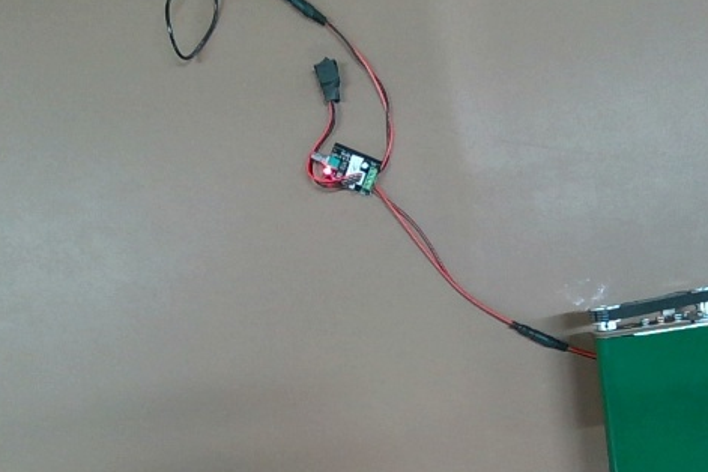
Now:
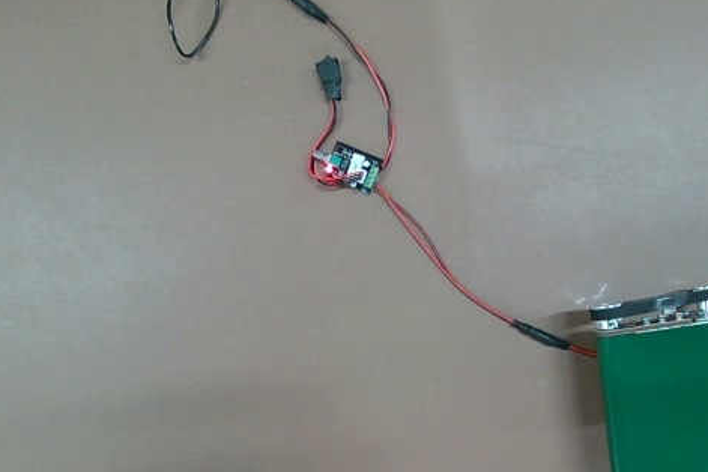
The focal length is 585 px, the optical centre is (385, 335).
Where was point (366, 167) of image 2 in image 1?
[364, 169]
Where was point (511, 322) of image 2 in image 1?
[510, 323]
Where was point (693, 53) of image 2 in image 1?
[692, 54]
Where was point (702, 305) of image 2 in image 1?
[701, 307]
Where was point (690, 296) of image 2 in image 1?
[689, 298]
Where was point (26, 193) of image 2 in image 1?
[25, 195]
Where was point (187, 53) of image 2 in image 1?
[185, 55]
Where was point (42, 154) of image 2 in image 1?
[41, 156]
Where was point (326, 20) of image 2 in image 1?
[325, 22]
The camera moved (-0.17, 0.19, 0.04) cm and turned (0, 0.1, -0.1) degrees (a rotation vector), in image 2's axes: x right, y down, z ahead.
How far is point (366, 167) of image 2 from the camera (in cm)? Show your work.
In image 1: (364, 169)
Lens distortion: small
With the camera's turn undone = (364, 169) rotated by (0, -0.1, 0.1) degrees = (363, 169)
Parallax in x = 363 - 366 = -3 px, too small to triangulate
Estimated depth ≈ 55.0 cm
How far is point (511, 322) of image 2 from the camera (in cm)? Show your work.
In image 1: (510, 323)
Lens distortion: small
With the camera's turn undone = (510, 323) rotated by (0, -0.1, 0.1) degrees = (509, 323)
Parallax in x = 509 - 511 = -2 px, too small to triangulate
Estimated depth ≈ 57.3 cm
